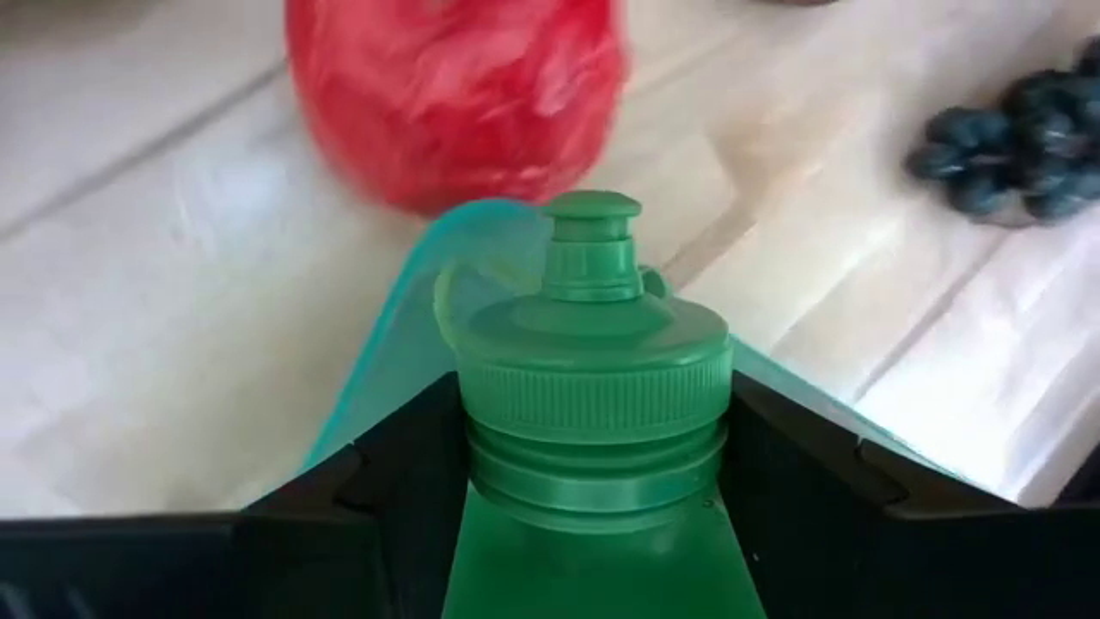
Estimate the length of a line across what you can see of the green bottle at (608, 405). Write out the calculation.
Physical span ≈ 3.9 cm
Edges: (466, 405), (726, 405)
Span in the image = 726 − 466 = 260 px
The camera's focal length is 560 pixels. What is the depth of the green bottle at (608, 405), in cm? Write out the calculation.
Distance from the camera = focal length × physical span / span in the image = 560 × 3.9 / 260 = 8.4 cm
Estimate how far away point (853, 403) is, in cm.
23.6
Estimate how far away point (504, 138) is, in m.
0.116
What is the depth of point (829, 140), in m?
0.223
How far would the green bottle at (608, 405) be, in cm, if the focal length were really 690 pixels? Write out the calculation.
Distance from the camera = focal length × physical span / span in the image = 690 × 3.9 / 260 = 10.3 cm
